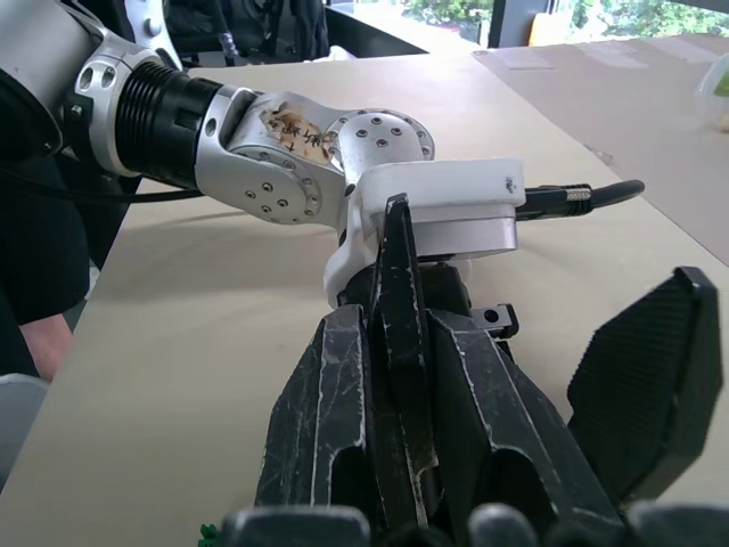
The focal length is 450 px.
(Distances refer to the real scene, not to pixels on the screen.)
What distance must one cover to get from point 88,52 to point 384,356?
230 mm

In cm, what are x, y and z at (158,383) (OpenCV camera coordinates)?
(-9.6, 5.3, 20.6)

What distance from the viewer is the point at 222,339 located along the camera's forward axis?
0.23 m

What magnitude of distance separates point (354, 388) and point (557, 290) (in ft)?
0.70

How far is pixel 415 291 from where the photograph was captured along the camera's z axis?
0.274ft

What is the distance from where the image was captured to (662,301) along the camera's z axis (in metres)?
0.08

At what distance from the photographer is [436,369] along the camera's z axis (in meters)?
0.08

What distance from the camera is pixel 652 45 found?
0.66m

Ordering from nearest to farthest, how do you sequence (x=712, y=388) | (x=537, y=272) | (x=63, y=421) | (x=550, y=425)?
(x=550, y=425), (x=712, y=388), (x=63, y=421), (x=537, y=272)

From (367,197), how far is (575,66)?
587 millimetres

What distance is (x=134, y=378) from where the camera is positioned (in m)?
0.21

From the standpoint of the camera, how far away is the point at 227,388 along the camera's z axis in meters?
0.20

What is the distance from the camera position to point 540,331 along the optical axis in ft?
0.74

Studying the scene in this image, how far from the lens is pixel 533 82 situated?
53.5cm

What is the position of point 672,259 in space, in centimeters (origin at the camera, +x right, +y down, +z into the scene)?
(18.4, -0.5, 26.9)

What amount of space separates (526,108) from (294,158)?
35.5cm

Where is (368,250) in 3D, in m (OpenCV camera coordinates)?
(0.001, -0.006, 0.141)

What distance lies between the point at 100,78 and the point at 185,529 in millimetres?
193

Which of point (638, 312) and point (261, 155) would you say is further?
point (261, 155)

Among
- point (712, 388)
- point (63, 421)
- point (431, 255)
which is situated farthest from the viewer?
point (63, 421)

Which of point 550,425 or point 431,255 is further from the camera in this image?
point 431,255

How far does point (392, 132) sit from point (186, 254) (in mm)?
157

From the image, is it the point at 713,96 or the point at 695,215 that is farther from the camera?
the point at 713,96
